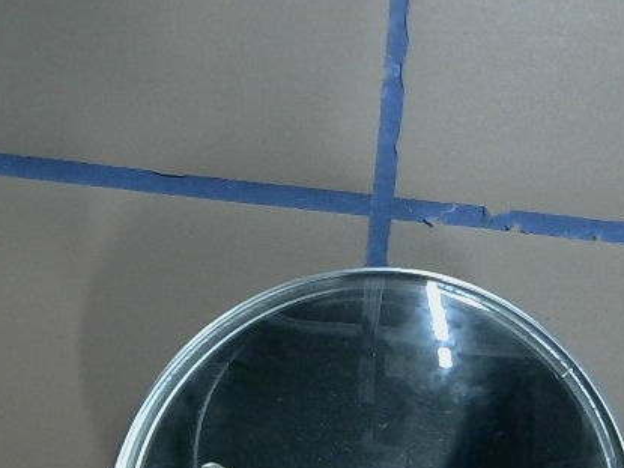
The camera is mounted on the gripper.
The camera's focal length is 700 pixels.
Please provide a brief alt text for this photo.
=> Round glassy object and blue tape
Less than 50 centimeters from the camera: is that where the surface at column 12, row 187 is?
=> Yep.
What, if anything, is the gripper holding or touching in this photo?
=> No gripper fingers or jaws are clearly visible, so it cannot be determined whether anything is being held or touched.
Length of the straight line joining the tape seen at column 390, row 185 and the surface at column 281, row 51 in centimeters?
=> 7.6 centimeters.
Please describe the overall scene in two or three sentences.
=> A plain grey-brown surface is marked with strips of blue tape that cross each other, and some of the tape edges are torn. A round, glassy object with a shiny rim fills much of the lower part of the view and extends beyond the bottom edge. Bright reflections are visible on its dark, transparent-looking surface.
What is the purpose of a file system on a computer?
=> A file system organises how data is stored, named and retrieved on a storage device.
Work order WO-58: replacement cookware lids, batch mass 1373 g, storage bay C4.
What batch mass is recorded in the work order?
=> 1373 g
Tell me the distance from the camera to the tape seen at column 390, row 185. In centimeters, please.
=> 31.3 centimeters.
